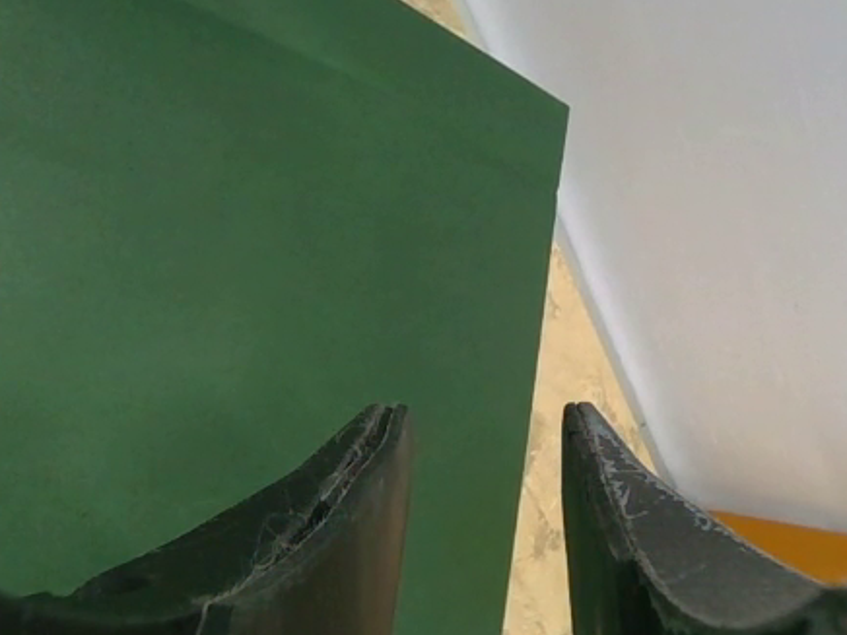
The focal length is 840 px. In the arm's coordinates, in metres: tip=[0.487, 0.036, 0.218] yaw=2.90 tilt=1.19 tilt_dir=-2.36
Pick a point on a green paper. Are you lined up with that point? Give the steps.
Green paper: at (168, 218)
Where the gripper would land if it went straight down: (149, 389)
Error right in the image ≈ 0.002 m
Error up in the image ≈ 0.045 m
Image right, in the arm's axes = (cos(yaw), sin(yaw)) = (cos(2.90), sin(2.90)) = (-0.971, 0.239)
Image up, in the arm's axes = (-sin(yaw), cos(yaw)) = (-0.239, -0.971)
Move = error right × image right + error up × image up = 0.002 × (-0.971, 0.239) + 0.045 × (-0.239, -0.971) = (-0.013, -0.043) m
New position = tip + move = (0.487, 0.036) + (-0.013, -0.043) = (0.474, -0.007) m
Distance to move = √((-0.013)² + (-0.043)²) = 0.045 m
Lined up (within 0.02 m)? 0.045 ≥ 0.02, so no
